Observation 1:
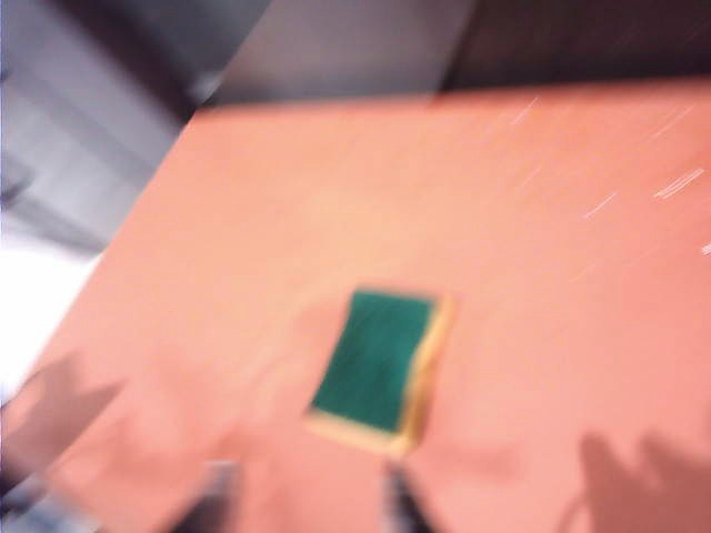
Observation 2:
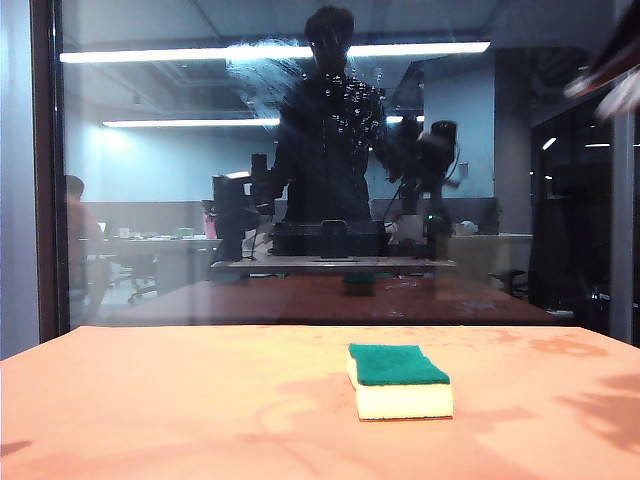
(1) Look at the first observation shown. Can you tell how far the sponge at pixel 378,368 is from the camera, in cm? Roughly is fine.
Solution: 33 centimeters
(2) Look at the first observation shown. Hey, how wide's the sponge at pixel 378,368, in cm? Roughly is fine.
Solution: 7 centimeters
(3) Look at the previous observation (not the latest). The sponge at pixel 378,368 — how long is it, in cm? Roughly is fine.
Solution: 11 centimeters
